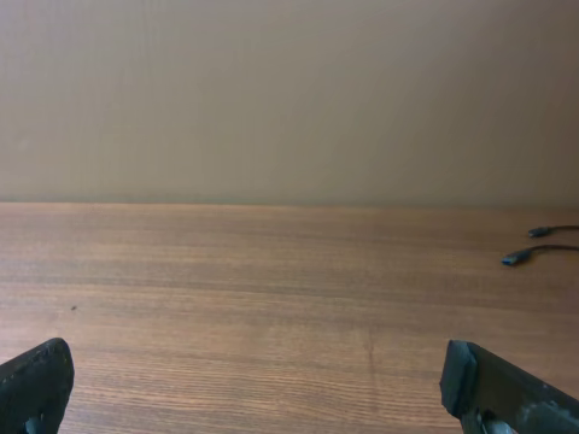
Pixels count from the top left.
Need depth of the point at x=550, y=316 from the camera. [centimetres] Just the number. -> 39.9
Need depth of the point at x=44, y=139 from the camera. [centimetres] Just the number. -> 61.4
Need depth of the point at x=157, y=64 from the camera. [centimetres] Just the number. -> 56.3
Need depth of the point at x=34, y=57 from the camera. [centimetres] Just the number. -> 56.0
